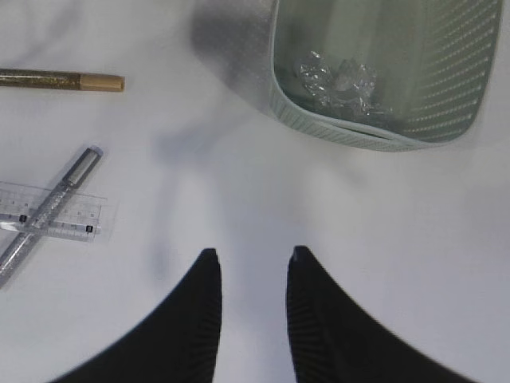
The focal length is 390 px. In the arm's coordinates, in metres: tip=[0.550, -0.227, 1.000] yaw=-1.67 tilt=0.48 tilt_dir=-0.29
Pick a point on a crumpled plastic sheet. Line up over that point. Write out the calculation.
Crumpled plastic sheet: at (335, 77)
Where the gripper would land: (225, 218)
Gap right in the picture ≈ 0.089 m
Gap up in the picture ≈ 0.113 m
Picture right, in the arm's axes = (cos(yaw), sin(yaw)) = (cos(-1.67), sin(-1.67)) = (-0.099, -0.995)
Picture up, in the arm's axes = (-sin(yaw), cos(yaw)) = (0.995, -0.099)
Move = gap right × picture right + gap up × picture up = 0.089 × (-0.099, -0.995) + 0.113 × (0.995, -0.099) = (0.104, -0.100) m
Goal = tip + move = (0.550, -0.227) + (0.104, -0.100) = (0.654, -0.327) m
Distance to move = √(0.104² + (-0.100)²) = 0.144 m
Lined up already (within 0.02 m)? 0.144 ≥ 0.02, so no
